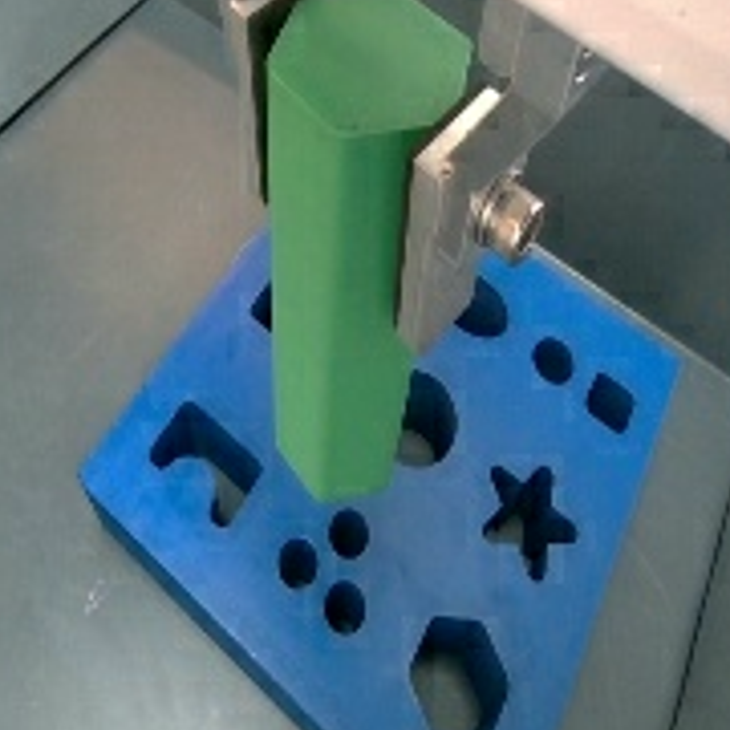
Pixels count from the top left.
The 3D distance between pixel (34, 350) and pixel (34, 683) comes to fifteen centimetres.
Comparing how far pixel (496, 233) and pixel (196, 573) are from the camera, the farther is pixel (196, 573).
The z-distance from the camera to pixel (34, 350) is thirty-eight centimetres.
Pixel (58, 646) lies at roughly thirty-one centimetres from the camera.
